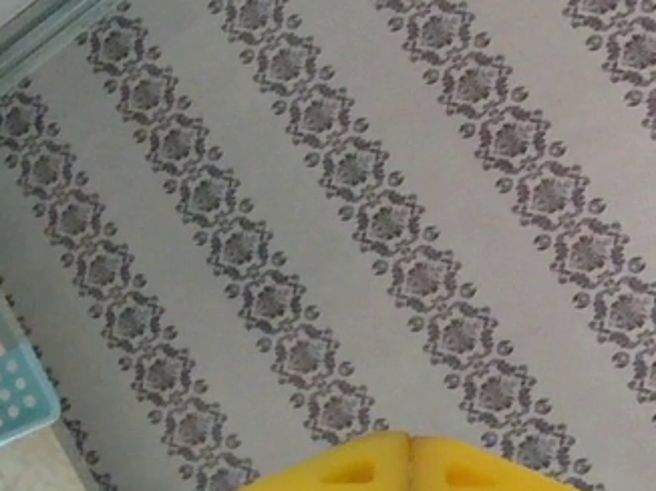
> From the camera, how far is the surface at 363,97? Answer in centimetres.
72.2 centimetres
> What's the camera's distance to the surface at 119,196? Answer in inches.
31.5 inches
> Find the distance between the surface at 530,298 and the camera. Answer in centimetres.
68.3 centimetres
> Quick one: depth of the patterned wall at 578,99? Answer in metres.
0.664 metres
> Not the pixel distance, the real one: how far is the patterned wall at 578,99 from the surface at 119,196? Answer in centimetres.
44.9 centimetres
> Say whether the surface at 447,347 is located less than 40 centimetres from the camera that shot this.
No
